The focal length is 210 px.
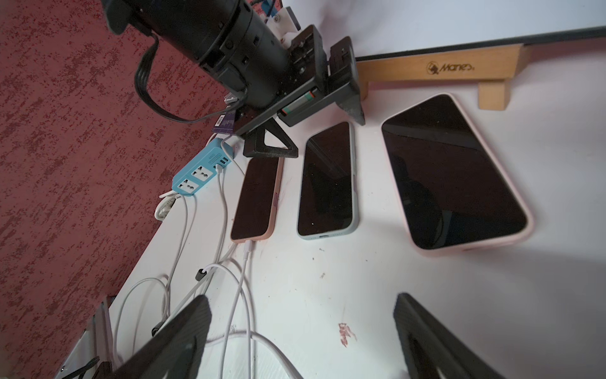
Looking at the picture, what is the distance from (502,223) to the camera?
0.140 m

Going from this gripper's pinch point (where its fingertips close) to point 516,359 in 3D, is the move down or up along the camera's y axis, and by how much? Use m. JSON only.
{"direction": "down", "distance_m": 0.039}

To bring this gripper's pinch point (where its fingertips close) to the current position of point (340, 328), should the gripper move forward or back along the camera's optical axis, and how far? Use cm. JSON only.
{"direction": "forward", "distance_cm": 8.3}

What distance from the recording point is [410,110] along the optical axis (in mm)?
223

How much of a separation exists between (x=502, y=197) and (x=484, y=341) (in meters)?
0.087

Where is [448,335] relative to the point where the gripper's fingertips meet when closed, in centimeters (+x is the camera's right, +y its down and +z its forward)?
(4.8, -0.5, -2.6)

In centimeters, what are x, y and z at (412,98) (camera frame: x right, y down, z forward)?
(12.9, -9.3, 24.1)

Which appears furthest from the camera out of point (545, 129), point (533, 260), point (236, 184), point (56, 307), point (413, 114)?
point (56, 307)

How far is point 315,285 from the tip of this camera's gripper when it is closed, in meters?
0.123

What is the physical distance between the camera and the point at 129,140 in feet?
1.759

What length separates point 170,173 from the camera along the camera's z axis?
24.02 inches

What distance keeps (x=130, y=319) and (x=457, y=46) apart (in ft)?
1.979

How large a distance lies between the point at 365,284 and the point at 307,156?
0.552ft

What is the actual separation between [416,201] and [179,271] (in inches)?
15.23

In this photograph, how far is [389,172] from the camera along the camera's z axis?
218mm

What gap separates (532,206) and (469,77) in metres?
0.098

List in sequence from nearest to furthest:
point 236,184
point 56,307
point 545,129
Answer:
point 545,129 < point 236,184 < point 56,307

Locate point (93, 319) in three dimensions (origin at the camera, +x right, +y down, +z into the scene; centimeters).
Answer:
(-49.5, 29.7, 51.1)

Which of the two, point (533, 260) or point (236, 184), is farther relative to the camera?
point (236, 184)

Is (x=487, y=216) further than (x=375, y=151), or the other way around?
(x=375, y=151)

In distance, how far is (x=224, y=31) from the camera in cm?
14.6

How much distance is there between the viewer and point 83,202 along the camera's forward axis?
49.0 cm

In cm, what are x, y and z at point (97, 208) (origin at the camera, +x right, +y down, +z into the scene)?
(-48.2, 4.8, 50.8)

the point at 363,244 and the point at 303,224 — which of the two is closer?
the point at 363,244

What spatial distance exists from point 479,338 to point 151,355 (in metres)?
0.173

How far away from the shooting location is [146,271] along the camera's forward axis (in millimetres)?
458

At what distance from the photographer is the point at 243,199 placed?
0.336m
